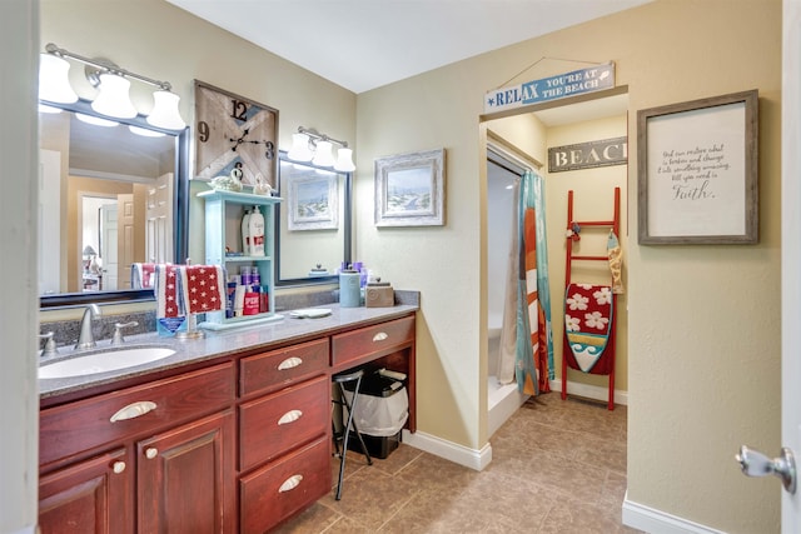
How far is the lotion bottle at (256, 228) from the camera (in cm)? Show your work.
Edges: (256, 206), (256, 256)
Actual span ≈ 26.4 cm
Span in the image = 256 − 206 = 50 px
Focal length ≈ 380 px
Depth = focal length × actual span / span in the image = 380 × 26.4 / 50 = 200.6 cm
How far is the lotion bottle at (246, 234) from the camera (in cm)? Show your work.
Edges: (246, 209), (245, 255)
Actual span ≈ 23.9 cm
Span in the image = √((246 − 245)² + (255 − 209)²) = 46 px
Depth = focal length × actual span / span in the image = 380 × 23.9 / 46 = 197.4 cm
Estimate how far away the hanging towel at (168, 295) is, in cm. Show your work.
Edges: (167, 264), (171, 335)
Actual span ≈ 29.5 cm
Span in the image = √((171 − 167)² + (335 − 264)²) = 71 px
Depth = focal length × actual span / span in the image = 380 × 29.5 / 71 = 157.9 cm
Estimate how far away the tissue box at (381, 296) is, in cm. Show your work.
Edges: (364, 296), (395, 296)
Actual span ≈ 19.4 cm
Span in the image = 395 − 364 = 31 px
Depth = focal length × actual span / span in the image = 380 × 19.4 / 31 = 237.8 cm
